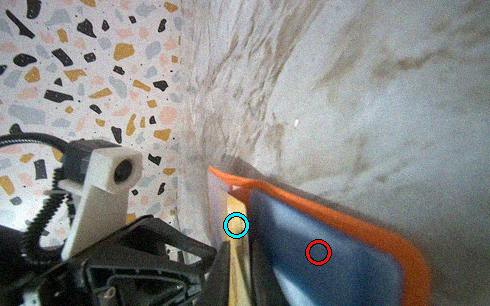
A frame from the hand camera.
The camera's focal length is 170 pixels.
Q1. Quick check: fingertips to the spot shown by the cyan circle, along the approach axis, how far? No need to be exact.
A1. 8mm

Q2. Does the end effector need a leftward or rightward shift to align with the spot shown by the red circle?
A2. right

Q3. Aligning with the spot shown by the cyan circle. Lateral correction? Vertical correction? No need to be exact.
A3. left 2mm, up 8mm

